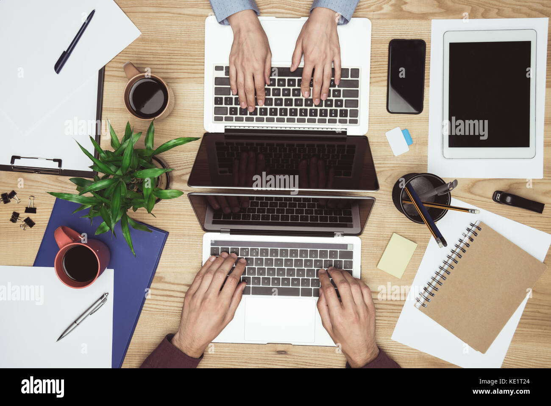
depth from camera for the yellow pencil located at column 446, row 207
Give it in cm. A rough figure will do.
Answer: about 59 cm
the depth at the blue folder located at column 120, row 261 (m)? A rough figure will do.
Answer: about 0.66 m
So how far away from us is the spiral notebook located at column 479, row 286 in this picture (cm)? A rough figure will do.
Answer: about 64 cm
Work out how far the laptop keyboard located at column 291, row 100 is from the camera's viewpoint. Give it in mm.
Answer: about 629 mm
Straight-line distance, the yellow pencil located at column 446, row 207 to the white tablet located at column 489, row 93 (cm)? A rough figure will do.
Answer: about 23 cm
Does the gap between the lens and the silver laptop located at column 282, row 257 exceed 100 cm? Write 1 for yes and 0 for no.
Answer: 0
